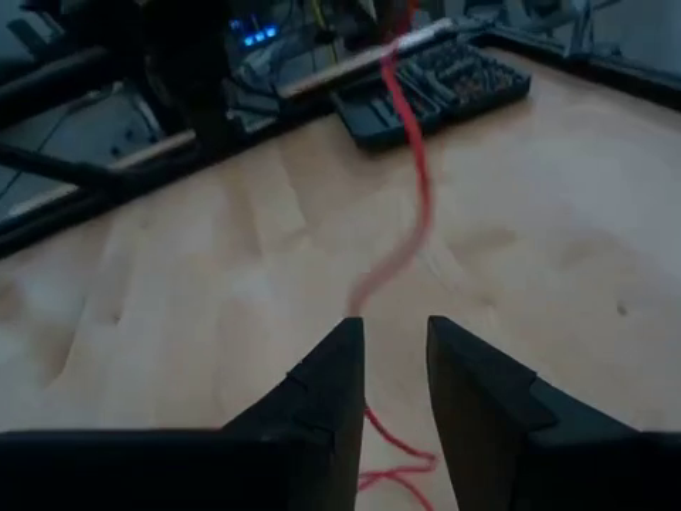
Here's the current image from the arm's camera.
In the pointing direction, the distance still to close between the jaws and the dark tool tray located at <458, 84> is 41cm.
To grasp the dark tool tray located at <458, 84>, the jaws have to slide right.
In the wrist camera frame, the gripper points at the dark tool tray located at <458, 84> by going up.
